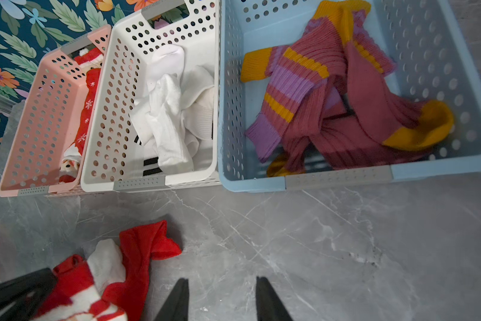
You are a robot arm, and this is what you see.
1. Which side would I find the blue basket located at 412,27 on relative to my fingers, left or right?
right
2. tell me up or down in the wrist image to point at the blue basket located at 412,27
up
3. What side-to-side motion aligns the claw with the white basket located at 112,170? In centimeters, please. Positive means right.
-17.6
4. If the hand keeps moving straight where it points, how far until the fingertips are level with the blue basket located at 412,27? In centimeters, please.
19.6
5. How far in the gripper's pointing direction does the white basket located at 112,170 lie beyond the fingertips? In centimeters, please.
23.8
